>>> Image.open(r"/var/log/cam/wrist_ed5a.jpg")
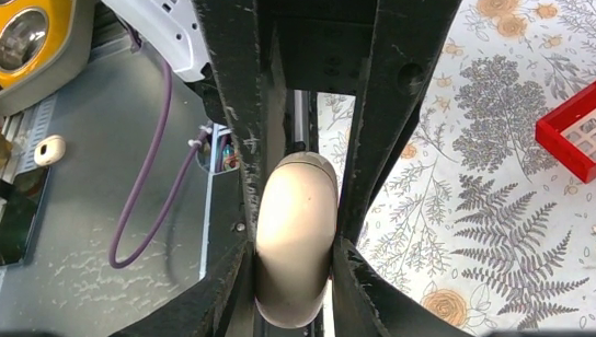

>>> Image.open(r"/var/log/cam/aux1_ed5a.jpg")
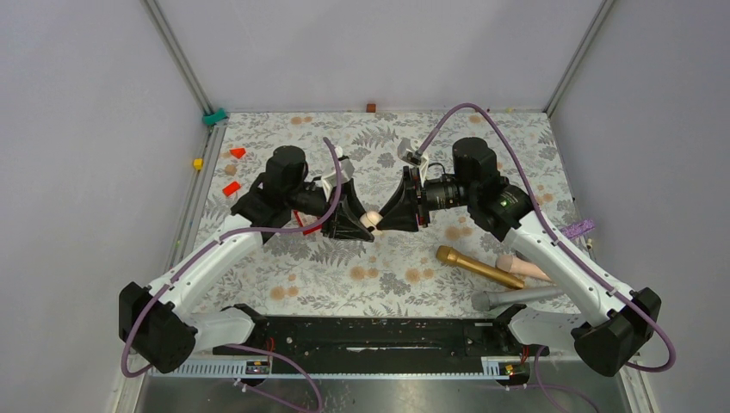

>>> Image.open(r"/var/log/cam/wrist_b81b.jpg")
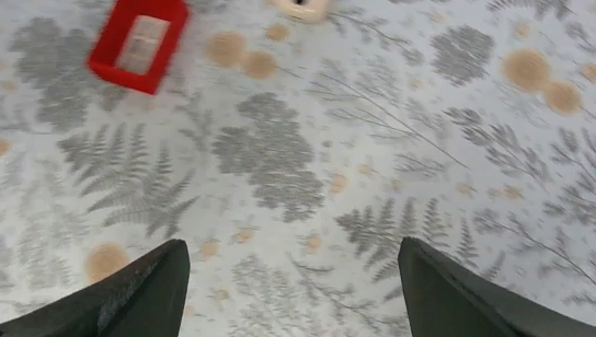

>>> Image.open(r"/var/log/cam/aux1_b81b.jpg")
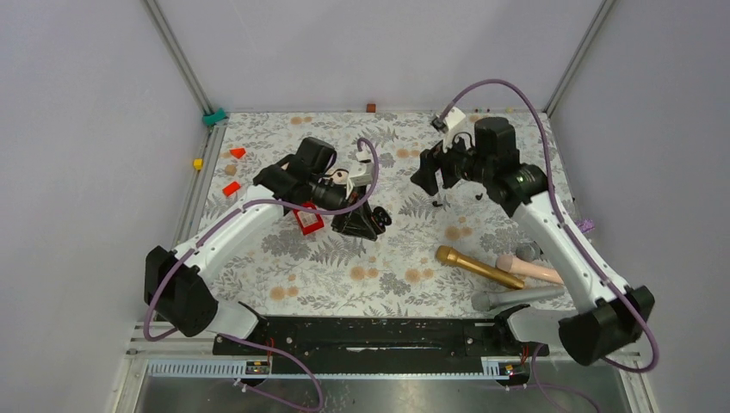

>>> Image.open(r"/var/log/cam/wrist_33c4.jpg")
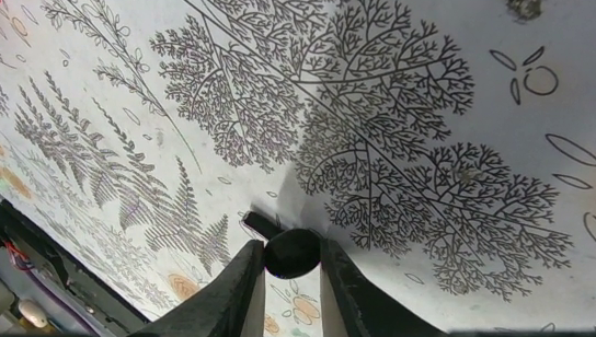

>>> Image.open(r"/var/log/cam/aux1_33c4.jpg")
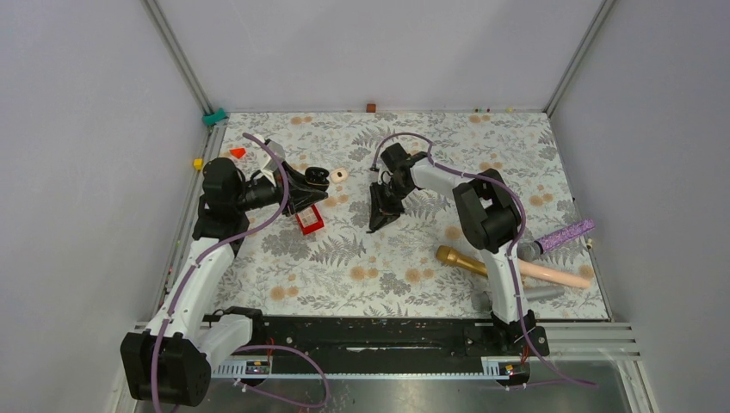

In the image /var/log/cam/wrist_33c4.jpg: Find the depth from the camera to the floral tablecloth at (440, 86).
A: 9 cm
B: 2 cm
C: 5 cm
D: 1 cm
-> A
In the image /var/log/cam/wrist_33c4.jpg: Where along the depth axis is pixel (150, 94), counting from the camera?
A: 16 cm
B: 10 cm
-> A
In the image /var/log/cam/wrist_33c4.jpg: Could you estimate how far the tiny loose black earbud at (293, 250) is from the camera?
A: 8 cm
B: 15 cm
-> B
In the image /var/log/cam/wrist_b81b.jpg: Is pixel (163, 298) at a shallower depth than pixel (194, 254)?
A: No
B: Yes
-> B
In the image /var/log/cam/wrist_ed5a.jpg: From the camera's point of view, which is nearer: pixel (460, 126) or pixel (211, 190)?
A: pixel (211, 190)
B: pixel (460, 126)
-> B
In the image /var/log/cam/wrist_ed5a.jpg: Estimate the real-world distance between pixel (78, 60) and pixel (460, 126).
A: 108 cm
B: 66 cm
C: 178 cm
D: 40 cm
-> B
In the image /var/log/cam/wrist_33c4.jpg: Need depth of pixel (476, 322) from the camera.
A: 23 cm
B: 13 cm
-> B
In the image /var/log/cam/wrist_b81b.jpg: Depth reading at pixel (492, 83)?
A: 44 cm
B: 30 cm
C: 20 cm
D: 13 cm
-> A
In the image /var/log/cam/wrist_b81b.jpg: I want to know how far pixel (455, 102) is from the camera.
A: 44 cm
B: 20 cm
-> A
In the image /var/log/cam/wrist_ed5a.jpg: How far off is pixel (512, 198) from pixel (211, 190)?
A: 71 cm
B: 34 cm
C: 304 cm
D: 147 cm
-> B
